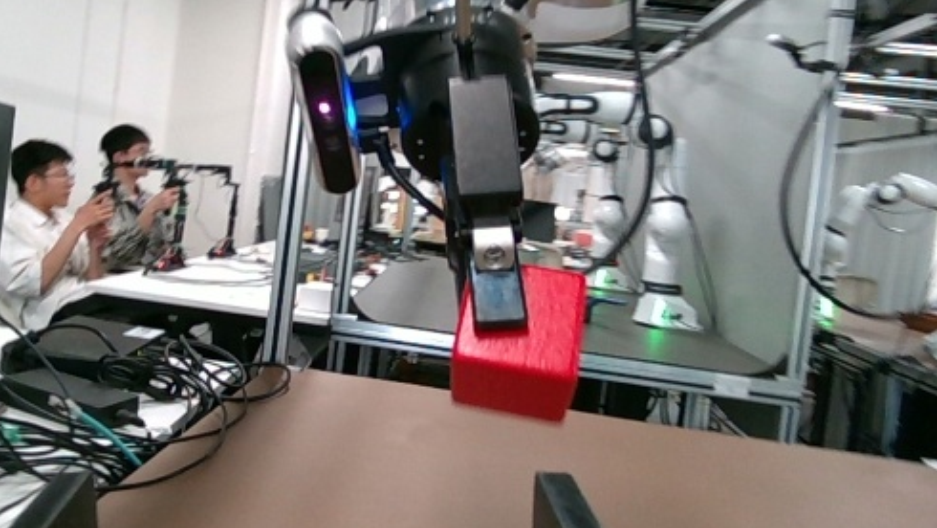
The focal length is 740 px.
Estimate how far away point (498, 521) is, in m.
0.830
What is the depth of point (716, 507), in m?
0.943
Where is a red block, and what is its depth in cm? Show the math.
Pixel: (521, 372)
Endpoints: (457, 330), (580, 348)
Span in pixels = sqrt((580 - 457)^2 + (348 - 330)^2) = 124 px
Physical span: about 6.1 cm
Distance = focal length * physical span / span in pixels = 740 * 6.1 / 124 = 36.4 cm
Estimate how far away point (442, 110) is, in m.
0.382
